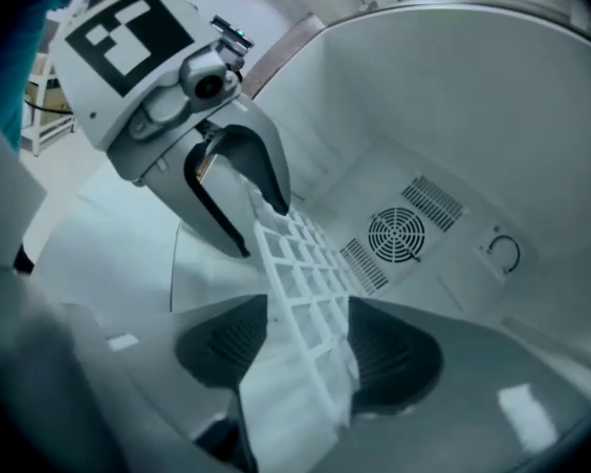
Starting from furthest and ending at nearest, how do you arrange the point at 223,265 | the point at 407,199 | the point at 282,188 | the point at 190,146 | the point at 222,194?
1. the point at 223,265
2. the point at 222,194
3. the point at 407,199
4. the point at 282,188
5. the point at 190,146

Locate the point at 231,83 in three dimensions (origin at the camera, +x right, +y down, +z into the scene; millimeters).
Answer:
(-47, -105, 77)

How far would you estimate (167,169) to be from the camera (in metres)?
0.080

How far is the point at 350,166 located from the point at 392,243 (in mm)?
171

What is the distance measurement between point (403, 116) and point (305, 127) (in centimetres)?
14.3

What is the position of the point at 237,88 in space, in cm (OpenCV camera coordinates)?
(-4.5, -10.7, 8.5)

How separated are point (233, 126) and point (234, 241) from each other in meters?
0.088

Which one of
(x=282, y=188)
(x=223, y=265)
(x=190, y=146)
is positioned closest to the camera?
(x=190, y=146)

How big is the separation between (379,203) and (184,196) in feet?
0.819

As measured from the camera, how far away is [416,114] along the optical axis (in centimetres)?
12.5

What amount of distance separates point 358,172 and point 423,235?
0.160 metres

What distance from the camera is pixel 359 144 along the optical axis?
25.3 cm

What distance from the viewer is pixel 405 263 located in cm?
18.6

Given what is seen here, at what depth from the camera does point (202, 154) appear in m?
0.100

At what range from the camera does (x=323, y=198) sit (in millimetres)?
313

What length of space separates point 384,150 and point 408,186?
8.7 cm

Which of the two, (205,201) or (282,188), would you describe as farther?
(282,188)

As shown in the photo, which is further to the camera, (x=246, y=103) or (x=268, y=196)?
(x=268, y=196)

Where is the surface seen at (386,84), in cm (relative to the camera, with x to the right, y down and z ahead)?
(10.6, -17.8, 12.0)

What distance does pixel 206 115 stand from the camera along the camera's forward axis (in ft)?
0.270

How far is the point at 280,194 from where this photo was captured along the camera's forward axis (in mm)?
139

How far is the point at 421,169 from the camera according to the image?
0.183 meters
